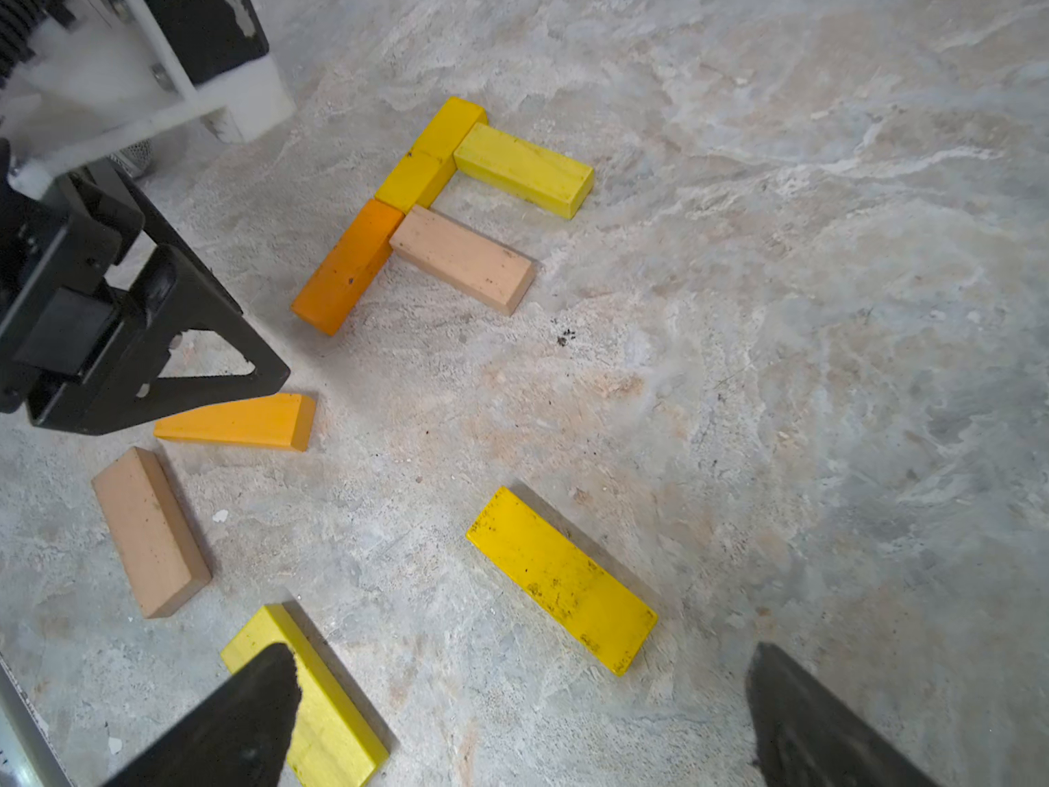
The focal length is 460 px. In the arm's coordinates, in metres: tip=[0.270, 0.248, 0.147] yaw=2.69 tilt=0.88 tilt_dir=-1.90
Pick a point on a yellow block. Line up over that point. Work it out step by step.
Yellow block: at (559, 579)
Where the gripper would land: (557, 636)
Error right in the image ≈ 0.003 m
Error up in the image ≈ 0.022 m
Image right, in the arm's axes = (cos(yaw), sin(yaw)) = (cos(2.69), sin(2.69)) = (-0.900, 0.436)
Image up, in the arm's axes = (-sin(yaw), cos(yaw)) = (-0.436, -0.900)
Move = error right × image right + error up × image up = 0.003 × (-0.900, 0.436) + 0.022 × (-0.436, -0.900) = (-0.012, -0.018) m
Goal = tip + move = (0.270, 0.248) + (-0.012, -0.018) = (0.258, 0.230) m
Length of the move = √((-0.012)² + (-0.018)²) = 0.022 m
Lined up to begin with (within 0.02 m)? 0.022 ≥ 0.02, so no
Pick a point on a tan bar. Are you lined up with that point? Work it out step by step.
Tan bar: at (463, 257)
Where the gripper would land: (557, 636)
Error right in the image ≈ -0.050 m
Error up in the image ≈ 0.195 m
Image right, in the arm's axes = (cos(yaw), sin(yaw)) = (cos(2.69), sin(2.69)) = (-0.900, 0.436)
Image up, in the arm's axes = (-sin(yaw), cos(yaw)) = (-0.436, -0.900)
Move = error right × image right + error up × image up = -0.050 × (-0.900, 0.436) + 0.195 × (-0.436, -0.900) = (-0.040, -0.197) m
Goal = tip + move = (0.270, 0.248) + (-0.040, -0.197) = (0.230, 0.051) m
Length of the move = √((-0.040)² + (-0.197)²) = 0.201 m
Lined up (within 0.02 m)? 0.201 ≥ 0.02, so no
